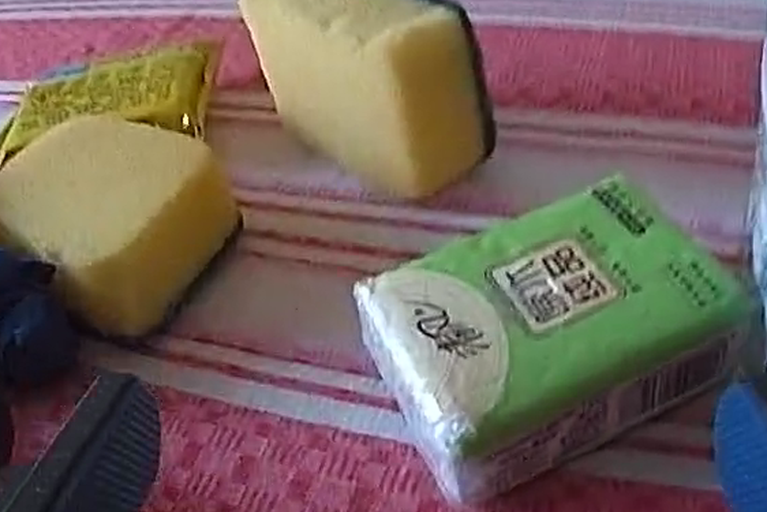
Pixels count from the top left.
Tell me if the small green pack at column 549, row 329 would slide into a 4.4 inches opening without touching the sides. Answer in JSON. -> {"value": true}
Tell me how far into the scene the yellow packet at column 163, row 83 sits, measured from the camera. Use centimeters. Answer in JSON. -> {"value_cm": 25.1}
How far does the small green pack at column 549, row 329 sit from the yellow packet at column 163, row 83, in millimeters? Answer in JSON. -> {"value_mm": 158}
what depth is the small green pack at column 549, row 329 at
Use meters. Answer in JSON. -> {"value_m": 0.144}
